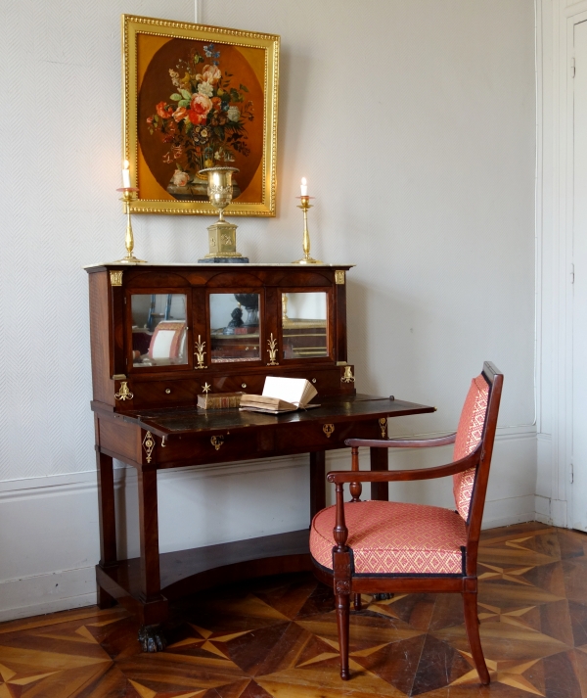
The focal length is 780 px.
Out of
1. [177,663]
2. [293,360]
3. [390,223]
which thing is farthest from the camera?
[390,223]

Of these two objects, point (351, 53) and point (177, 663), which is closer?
point (177, 663)

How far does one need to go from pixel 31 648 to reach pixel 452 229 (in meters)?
3.09

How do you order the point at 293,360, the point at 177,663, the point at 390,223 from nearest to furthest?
the point at 177,663
the point at 293,360
the point at 390,223

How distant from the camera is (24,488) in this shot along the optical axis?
3.50 metres

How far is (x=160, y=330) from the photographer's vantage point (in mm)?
3350

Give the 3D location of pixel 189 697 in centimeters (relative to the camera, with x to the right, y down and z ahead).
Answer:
(-37, 122, 273)

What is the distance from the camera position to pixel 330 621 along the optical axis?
11.0ft

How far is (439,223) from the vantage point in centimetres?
450

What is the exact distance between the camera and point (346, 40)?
4.15m

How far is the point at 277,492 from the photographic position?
4051 millimetres

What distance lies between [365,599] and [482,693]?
946mm

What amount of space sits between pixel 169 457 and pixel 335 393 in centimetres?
99

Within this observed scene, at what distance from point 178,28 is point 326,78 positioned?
86cm

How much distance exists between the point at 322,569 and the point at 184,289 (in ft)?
4.38

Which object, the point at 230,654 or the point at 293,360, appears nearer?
the point at 230,654

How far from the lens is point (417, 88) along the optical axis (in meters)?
4.38

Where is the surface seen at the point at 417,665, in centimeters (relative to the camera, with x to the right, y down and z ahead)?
(47, 119, 294)

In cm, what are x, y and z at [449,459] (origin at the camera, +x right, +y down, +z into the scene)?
(92, 65, 461)

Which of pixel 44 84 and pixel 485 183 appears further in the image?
pixel 485 183

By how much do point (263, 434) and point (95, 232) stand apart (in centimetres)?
127

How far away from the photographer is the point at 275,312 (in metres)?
3.59

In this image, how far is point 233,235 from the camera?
3.64 metres
